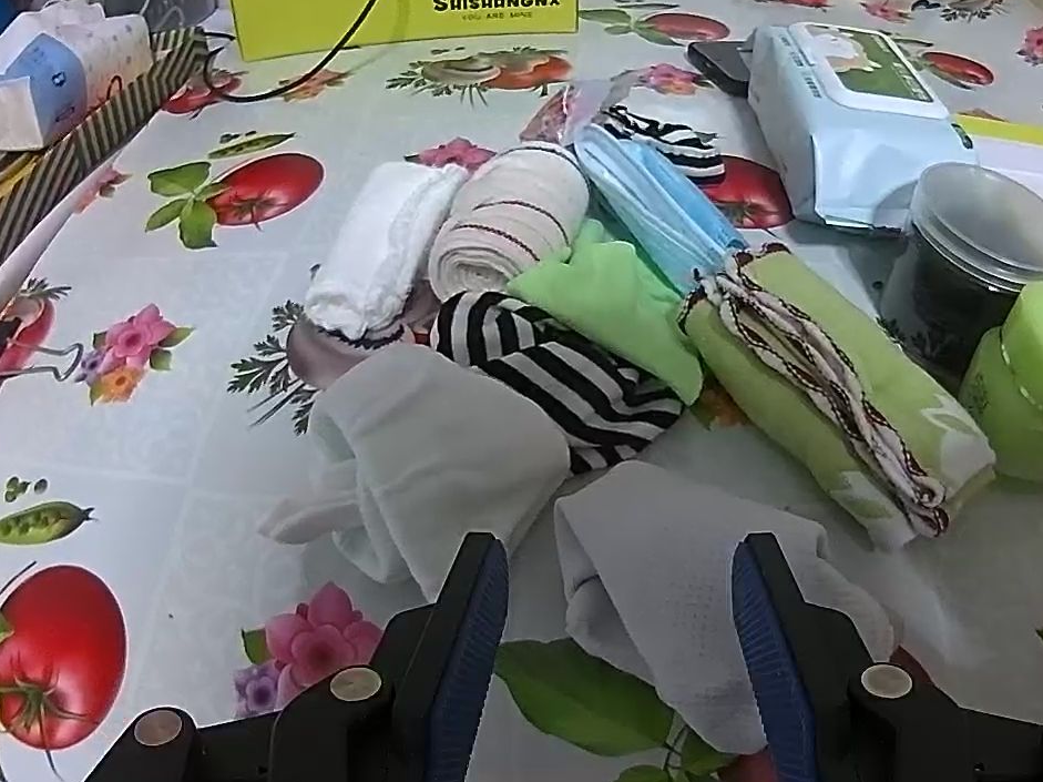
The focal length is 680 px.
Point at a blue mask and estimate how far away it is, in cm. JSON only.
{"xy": [652, 202], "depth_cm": 25.9}
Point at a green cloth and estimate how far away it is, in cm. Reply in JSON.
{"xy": [606, 303], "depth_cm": 22.4}
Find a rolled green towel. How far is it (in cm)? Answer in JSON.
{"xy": [828, 388], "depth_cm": 19.7}
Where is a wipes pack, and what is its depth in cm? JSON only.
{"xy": [844, 111], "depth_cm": 27.2}
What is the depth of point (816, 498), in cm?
21.1
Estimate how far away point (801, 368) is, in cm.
20.2
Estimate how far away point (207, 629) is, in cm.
16.8
